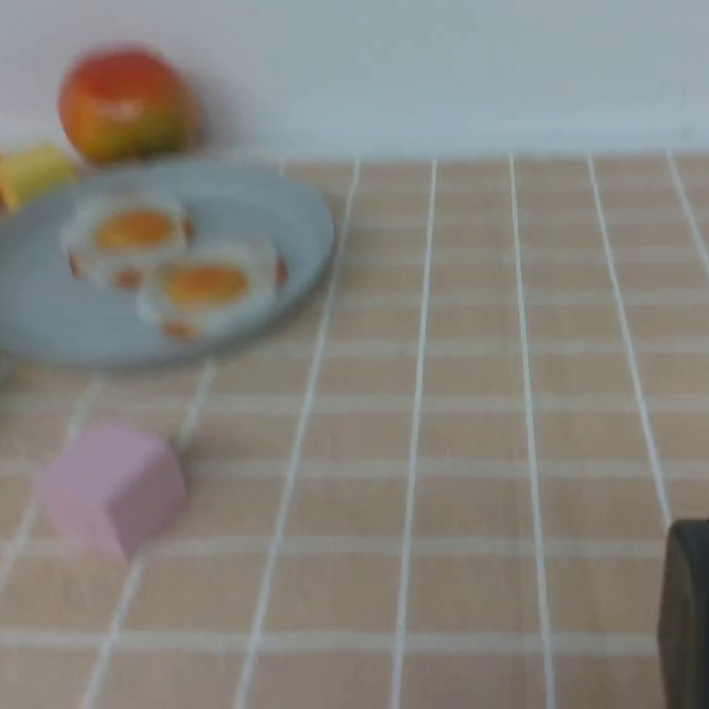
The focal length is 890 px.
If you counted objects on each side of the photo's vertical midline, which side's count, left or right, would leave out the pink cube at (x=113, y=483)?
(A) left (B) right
B
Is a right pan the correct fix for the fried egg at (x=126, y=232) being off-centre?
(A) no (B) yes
A
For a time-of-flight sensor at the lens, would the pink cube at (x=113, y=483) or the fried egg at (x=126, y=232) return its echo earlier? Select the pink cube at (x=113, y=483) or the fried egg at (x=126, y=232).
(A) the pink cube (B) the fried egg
A
